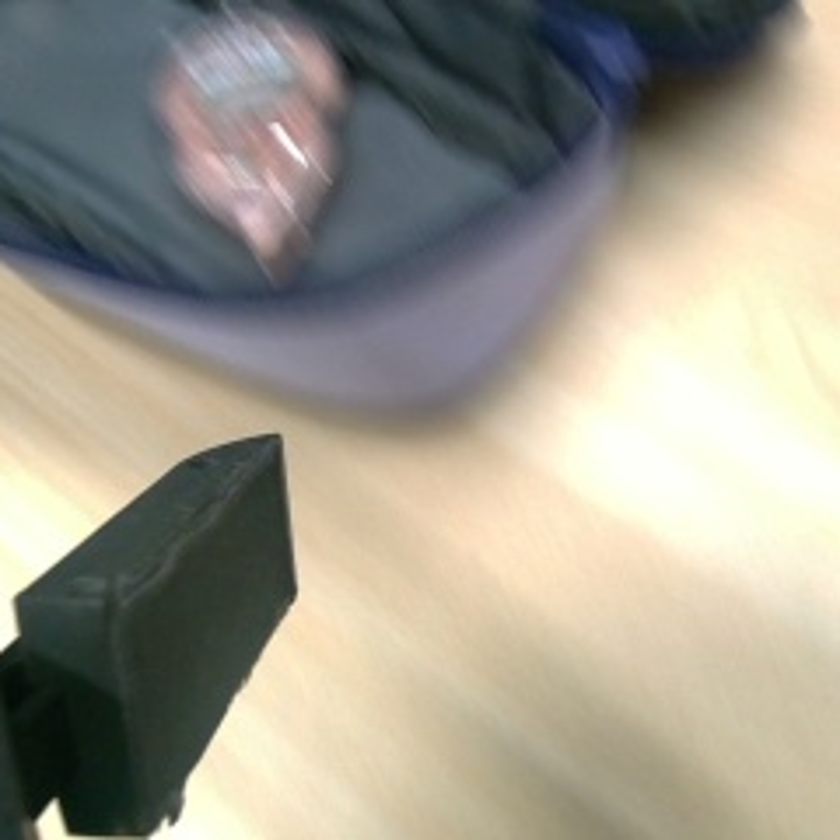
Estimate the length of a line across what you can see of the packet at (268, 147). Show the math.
True size ≈ 4.5 cm
Endpoints: (170, 137), (334, 154)
Apparent size = √((334 - 170)² + (154 - 137)²) = 165 px
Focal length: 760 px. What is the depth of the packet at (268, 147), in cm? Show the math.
Distance from the camera = focal length × true size / apparent size = 760 × 4.5 / 165 = 20.7 cm
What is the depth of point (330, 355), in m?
0.15
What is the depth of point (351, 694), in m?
0.15
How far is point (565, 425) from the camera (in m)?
0.18
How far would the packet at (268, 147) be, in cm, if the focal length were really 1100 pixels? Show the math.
Distance from the camera = focal length × true size / apparent size = 1100 × 4.5 / 165 = 30.0 cm
